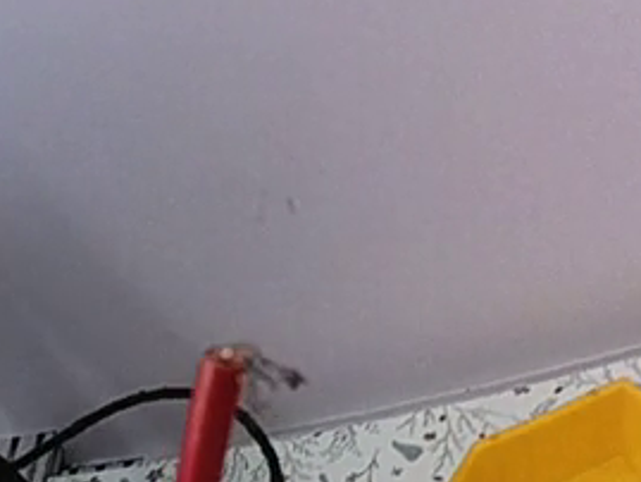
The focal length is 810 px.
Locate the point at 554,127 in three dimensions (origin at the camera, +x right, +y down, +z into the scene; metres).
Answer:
(0.208, -0.098, 0.696)

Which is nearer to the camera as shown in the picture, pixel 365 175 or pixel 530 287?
pixel 365 175

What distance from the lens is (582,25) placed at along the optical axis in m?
0.65

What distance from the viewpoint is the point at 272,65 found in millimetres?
645

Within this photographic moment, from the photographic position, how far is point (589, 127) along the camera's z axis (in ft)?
2.29

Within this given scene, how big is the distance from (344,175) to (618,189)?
10.35 inches

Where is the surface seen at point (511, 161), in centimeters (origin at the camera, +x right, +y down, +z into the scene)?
(17.0, -6.9, 70.8)

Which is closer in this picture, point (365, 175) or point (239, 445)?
point (365, 175)

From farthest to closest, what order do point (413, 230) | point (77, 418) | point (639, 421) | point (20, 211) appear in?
1. point (77, 418)
2. point (413, 230)
3. point (20, 211)
4. point (639, 421)

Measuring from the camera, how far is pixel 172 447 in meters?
0.81

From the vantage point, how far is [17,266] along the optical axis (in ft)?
2.32

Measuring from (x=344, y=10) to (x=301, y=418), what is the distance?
1.355 feet

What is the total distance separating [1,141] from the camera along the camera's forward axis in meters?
0.65

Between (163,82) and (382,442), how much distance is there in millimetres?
367

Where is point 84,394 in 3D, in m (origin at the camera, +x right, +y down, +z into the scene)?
(-0.235, 0.156, 0.785)

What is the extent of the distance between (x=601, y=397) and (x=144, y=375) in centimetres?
43.1

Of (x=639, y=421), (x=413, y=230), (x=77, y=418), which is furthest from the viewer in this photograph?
(x=77, y=418)

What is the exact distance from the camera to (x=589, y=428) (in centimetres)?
61.1

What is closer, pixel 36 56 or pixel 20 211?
pixel 36 56

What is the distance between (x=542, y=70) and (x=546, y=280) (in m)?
0.21

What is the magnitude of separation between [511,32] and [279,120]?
207 mm

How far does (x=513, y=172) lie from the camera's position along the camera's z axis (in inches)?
28.04

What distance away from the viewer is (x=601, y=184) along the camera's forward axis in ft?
2.39
